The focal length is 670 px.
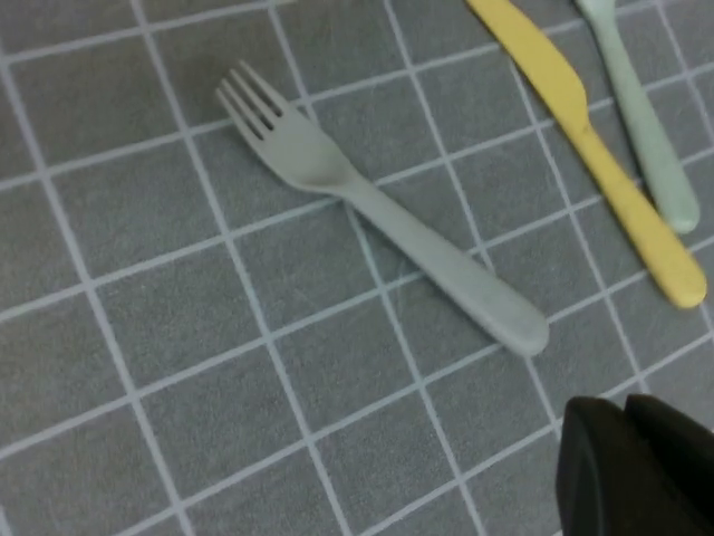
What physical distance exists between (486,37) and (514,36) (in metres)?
0.013

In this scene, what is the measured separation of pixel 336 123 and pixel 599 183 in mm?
132

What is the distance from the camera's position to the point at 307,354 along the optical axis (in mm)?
251

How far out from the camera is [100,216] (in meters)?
0.233

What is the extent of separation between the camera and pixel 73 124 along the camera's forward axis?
235 mm

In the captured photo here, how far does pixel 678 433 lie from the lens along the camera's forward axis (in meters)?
0.095

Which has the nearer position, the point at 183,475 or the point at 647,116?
the point at 183,475

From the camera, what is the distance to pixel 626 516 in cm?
7.4

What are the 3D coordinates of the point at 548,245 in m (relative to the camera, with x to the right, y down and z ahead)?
(0.087, -0.015, 0.302)

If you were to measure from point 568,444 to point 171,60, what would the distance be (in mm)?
206

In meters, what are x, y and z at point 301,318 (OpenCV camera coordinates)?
(-0.020, 0.015, 0.253)

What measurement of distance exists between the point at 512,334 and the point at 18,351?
0.614ft

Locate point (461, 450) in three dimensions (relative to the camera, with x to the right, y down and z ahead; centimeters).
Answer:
(4.3, 6.8, 26.8)

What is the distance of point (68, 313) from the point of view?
22.4 centimetres

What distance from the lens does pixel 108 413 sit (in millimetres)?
223

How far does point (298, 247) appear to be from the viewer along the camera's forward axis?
0.845ft

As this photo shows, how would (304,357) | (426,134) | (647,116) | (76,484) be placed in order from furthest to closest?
1. (647,116)
2. (426,134)
3. (304,357)
4. (76,484)

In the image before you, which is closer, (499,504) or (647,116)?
(499,504)

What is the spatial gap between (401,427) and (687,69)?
0.250 m

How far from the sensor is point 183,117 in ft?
0.820

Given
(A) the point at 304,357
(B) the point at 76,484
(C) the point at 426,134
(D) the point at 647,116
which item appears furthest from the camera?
(D) the point at 647,116

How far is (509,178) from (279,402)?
0.143 m
